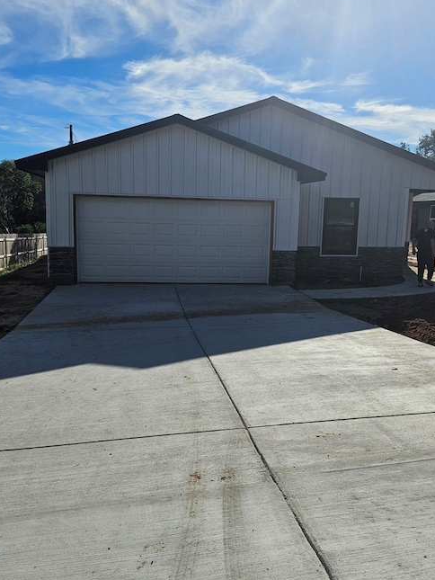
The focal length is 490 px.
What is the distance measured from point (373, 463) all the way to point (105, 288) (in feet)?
30.7

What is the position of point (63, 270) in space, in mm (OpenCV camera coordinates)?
(-3875, -498, 12420)

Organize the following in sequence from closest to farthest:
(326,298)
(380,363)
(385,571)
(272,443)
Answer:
(385,571) → (272,443) → (380,363) → (326,298)

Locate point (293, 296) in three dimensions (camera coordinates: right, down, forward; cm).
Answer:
(177, 15, 1146)

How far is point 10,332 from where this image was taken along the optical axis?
24.7 ft

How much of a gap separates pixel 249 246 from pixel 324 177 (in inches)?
104

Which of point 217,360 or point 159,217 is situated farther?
point 159,217

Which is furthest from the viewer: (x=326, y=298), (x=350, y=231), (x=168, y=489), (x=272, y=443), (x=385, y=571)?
(x=350, y=231)

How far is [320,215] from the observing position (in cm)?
1498

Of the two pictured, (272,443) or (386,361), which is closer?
(272,443)

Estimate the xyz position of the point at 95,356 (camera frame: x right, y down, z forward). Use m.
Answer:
(-1.53, 0.84, 6.19)

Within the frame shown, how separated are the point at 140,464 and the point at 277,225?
33.3 feet

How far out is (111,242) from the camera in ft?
41.5

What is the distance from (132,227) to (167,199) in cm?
116

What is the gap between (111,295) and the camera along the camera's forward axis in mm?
10951

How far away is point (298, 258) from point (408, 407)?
35.0 feet

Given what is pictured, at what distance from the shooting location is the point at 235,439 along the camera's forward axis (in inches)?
154

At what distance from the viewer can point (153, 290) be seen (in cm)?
1166

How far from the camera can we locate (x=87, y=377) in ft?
17.7

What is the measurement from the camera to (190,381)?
526cm

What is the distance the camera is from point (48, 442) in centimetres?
386

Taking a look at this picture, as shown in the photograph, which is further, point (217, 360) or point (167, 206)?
point (167, 206)

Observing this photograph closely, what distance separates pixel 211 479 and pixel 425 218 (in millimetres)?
28098
